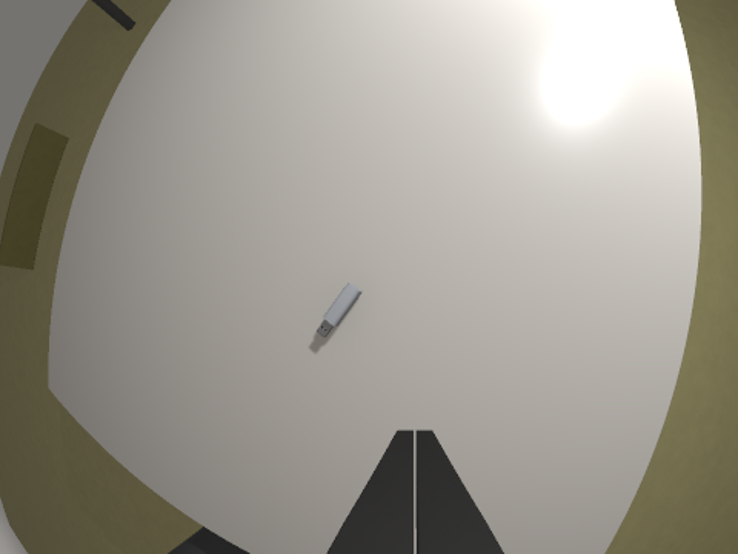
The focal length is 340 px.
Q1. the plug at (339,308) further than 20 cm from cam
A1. yes

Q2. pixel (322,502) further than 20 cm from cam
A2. yes

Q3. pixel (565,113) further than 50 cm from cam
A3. no

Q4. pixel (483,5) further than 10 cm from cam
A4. yes

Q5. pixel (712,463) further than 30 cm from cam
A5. yes

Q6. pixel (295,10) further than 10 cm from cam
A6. yes

